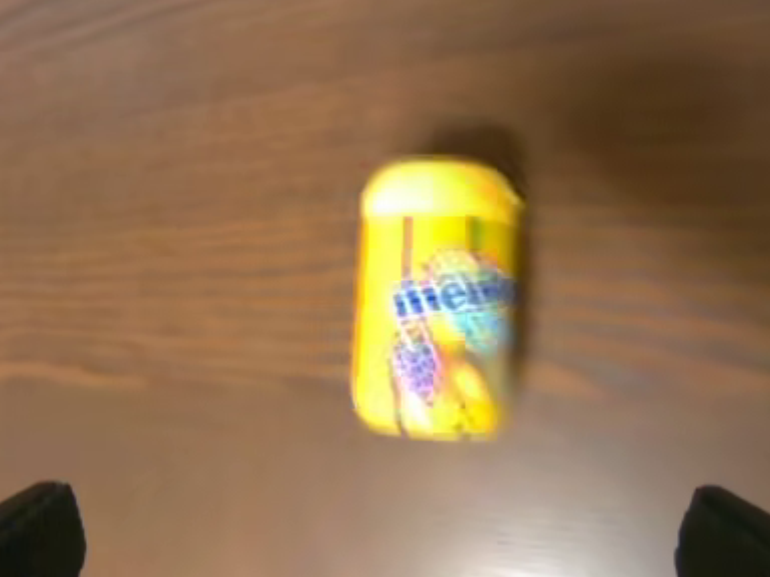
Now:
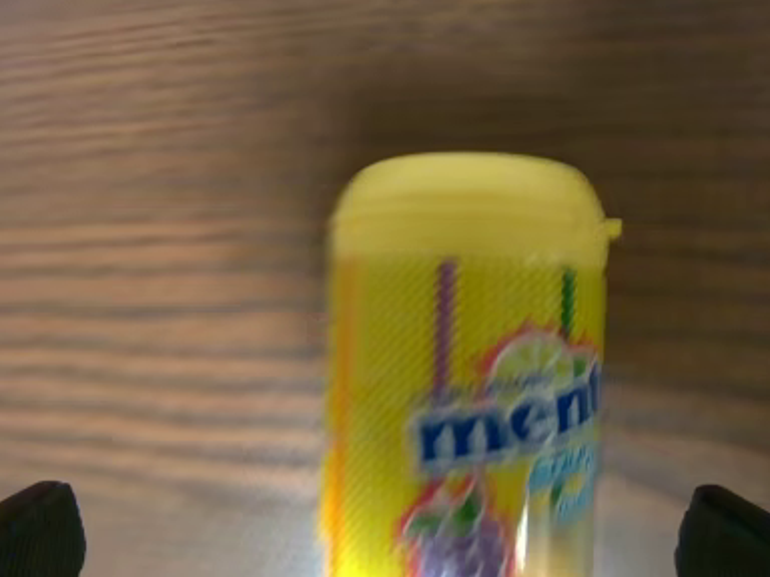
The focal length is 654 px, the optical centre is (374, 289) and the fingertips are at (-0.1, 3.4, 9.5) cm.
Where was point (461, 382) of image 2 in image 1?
[415, 275]
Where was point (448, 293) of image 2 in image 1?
[409, 231]
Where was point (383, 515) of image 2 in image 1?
[378, 348]
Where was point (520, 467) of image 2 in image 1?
[445, 320]
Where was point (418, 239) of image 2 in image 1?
[394, 204]
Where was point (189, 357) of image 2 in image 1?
[296, 298]
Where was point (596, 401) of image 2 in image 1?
[499, 294]
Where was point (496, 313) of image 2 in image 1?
[432, 240]
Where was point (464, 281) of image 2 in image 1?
[416, 224]
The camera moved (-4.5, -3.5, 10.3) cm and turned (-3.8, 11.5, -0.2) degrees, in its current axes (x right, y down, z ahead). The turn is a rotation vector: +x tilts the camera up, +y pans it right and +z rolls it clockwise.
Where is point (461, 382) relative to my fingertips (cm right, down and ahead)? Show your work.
In image 1: (415, 275)
Lens distortion: small
With the camera's turn undone = (415, 275) rotated by (3.8, -11.5, 0.2) degrees = (283, 231)
Parallax in x = 283 - 461 = -178 px
Pixels from centre = 283 - 374 = -91 px
Depth = (focal length * move right - pixels from centre * move ahead) / parallax = (654 * (-4.5) - (-91) * 10.3) / (-178) = (-2943 - (-937.3)) / (-178) = -2005.7 / (-178) = 11.3 cm
Right of the camera = (x - centre x) * depth / focal length = (461 - 374) * 11.3 / 654 = 1.5 cm
Down from the camera = (y - centre y) * depth / focal length = (382 - 289) * 11.3 / 654 = 1.6 cm
From the fingertips = (right, down, depth) - fingertips = (1.5, 1.6, 11.3) - (-0.1, 3.4, 9.5) = (1.6, -1.8, 1.8) cm
Between the fingers? no
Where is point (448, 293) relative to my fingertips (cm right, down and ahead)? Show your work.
In image 1: (409, 231)
Lens distortion: small
With the camera's turn undone = (409, 231) rotated by (3.8, -11.5, 0.2) degrees = (277, 186)
Parallax in x = 277 - 448 = -171 px
Pixels from centre = 277 - 374 = -97 px
Depth = (focal length * move right - pixels from centre * move ahead) / parallax = (654 * (-4.5) - (-97) * 10.3) / (-171) = (-2943 - (-999.1)) / (-171) = -1943.9 / (-171) = 11.4 cm
Right of the camera = (x - centre x) * depth / focal length = (448 - 374) * 11.4 / 654 = 1.3 cm
Down from the camera = (y - centre y) * depth / focal length = (293 - 289) * 11.4 / 654 = 0.1 cm
From the fingertips = (right, down, depth) - fingertips = (1.3, 0.1, 11.4) - (-0.1, 3.4, 9.5) = (1.4, -3.3, 1.9) cm
Between the fingers? no
